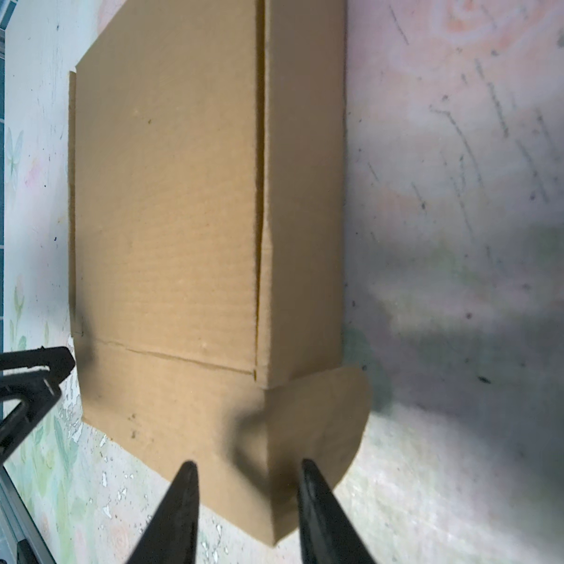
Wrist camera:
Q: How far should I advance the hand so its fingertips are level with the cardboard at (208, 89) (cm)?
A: 6.1 centimetres.
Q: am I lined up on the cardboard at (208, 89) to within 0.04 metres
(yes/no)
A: No.
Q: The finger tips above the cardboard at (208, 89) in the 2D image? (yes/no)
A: No.
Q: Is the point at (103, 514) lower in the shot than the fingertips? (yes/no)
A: Yes.
